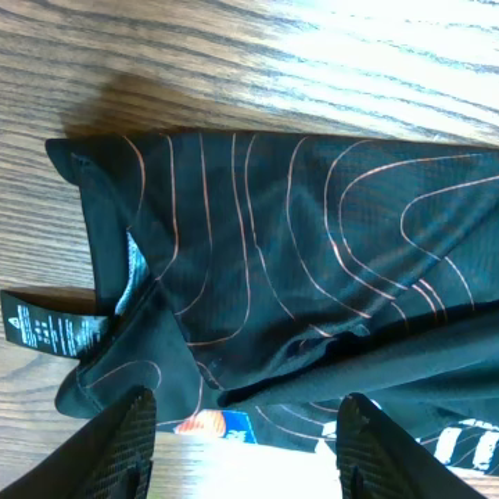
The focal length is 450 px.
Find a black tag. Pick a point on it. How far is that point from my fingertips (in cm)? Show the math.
Where the fingertips would meet: pixel (245, 410), depth ≈ 9.5 cm
Black tag: pixel (58, 333), depth ≈ 19.6 cm
Forward = object depth − fingertip depth = 19.6 − 9.5 = 10.1 cm
Right of the fingertips ≈ -8.3 cm
Down from the fingertips ≈ 0.2 cm
Distance = √(forward² + right² + down²) = √(10.1² + (-8.3)² + 0.2²) = 13.1 cm
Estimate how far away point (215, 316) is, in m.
0.17
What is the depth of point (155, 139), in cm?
15.2
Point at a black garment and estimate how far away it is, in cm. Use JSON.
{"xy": [449, 279], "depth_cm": 17.5}
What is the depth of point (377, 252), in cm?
16.7
